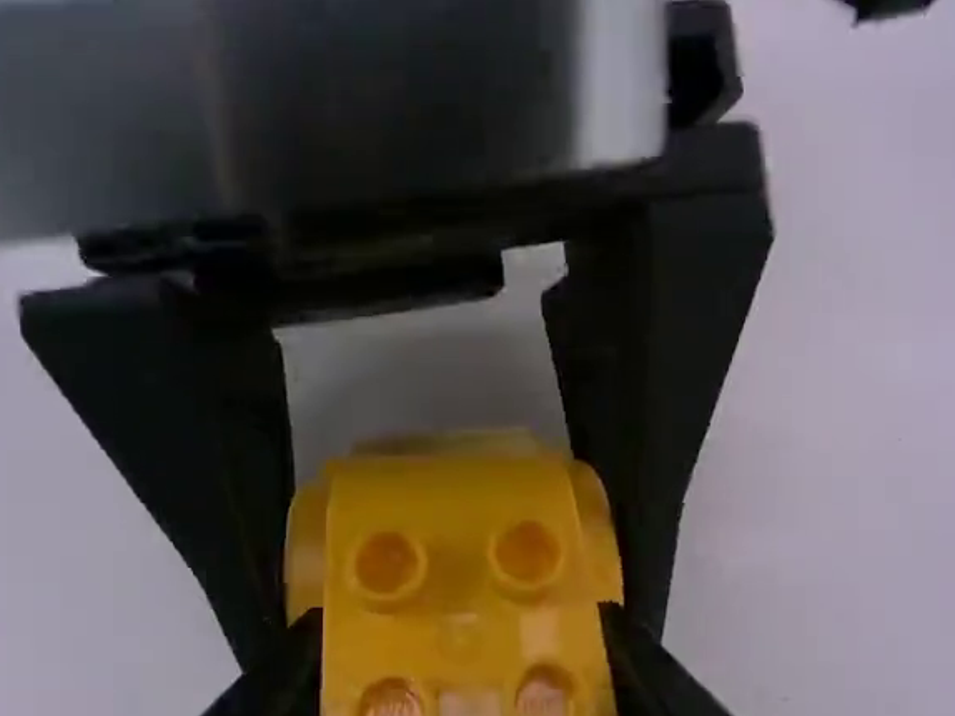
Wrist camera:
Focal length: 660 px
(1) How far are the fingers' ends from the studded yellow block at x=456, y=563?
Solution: Approx. 2.2 centimeters.
